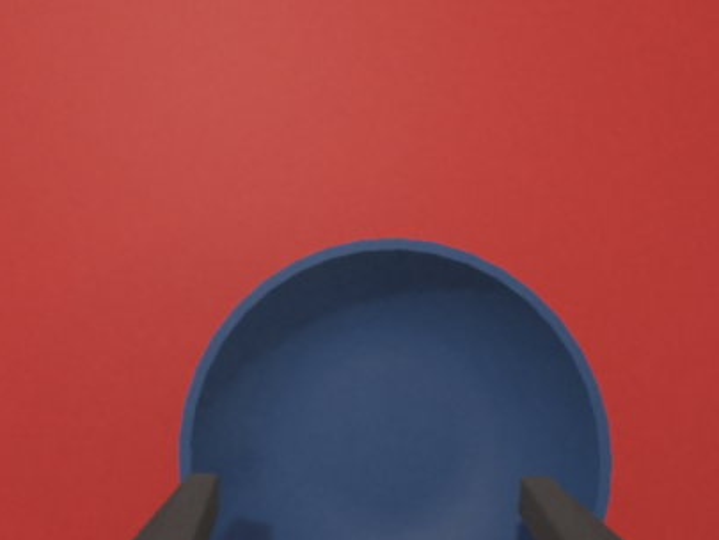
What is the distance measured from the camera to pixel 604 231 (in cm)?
16.9

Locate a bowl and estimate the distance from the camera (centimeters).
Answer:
(391, 457), 15.3 centimeters

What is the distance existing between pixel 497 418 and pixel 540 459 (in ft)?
0.050

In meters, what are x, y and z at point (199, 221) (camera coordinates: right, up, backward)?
(-0.051, 0.015, -0.163)

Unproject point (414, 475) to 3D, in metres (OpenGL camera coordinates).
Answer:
(0.016, -0.060, -0.153)

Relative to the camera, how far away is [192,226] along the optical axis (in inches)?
6.41

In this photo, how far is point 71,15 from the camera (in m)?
0.169

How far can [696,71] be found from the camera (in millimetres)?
177

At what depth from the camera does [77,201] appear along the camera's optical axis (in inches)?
6.37

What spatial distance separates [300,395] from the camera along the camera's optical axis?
154mm

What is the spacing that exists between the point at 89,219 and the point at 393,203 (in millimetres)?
97

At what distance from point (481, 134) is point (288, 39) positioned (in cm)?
7.0

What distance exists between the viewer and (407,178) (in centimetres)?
16.8

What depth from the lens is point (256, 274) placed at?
162mm
